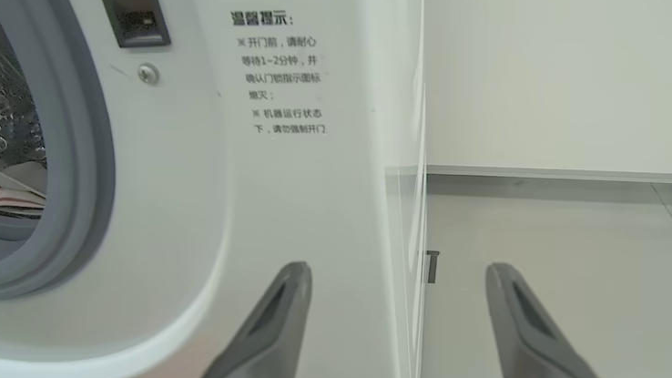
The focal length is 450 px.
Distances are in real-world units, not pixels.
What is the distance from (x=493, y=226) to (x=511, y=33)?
31.7 centimetres

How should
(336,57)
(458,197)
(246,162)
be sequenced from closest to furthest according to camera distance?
(336,57), (246,162), (458,197)

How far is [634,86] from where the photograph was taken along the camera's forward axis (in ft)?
2.195

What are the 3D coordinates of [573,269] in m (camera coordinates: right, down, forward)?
(0.374, 0.126, 0.666)

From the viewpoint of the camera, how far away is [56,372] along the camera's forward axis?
0.323m

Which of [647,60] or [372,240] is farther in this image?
[647,60]

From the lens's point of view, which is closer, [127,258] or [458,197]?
[127,258]

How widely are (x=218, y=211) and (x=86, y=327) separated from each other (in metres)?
0.156

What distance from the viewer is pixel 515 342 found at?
77mm

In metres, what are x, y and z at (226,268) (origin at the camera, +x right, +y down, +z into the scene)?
(-0.054, 0.039, 0.221)

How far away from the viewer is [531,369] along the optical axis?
7.2 centimetres

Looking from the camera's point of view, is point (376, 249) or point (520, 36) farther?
point (520, 36)

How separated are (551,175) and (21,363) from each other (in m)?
0.787

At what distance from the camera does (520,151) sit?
30.51 inches

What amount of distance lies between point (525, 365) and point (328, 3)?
0.122 metres

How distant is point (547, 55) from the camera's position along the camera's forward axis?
675 millimetres

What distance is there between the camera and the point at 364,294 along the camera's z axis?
0.216 metres

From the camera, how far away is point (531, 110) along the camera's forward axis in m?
0.729

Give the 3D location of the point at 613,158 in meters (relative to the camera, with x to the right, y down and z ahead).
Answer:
(0.482, -0.054, 0.743)

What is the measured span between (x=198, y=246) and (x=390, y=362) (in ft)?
0.400

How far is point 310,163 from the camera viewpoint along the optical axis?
181 mm

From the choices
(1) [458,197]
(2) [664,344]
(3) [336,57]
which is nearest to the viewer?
(3) [336,57]

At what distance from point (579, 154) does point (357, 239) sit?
0.699 meters
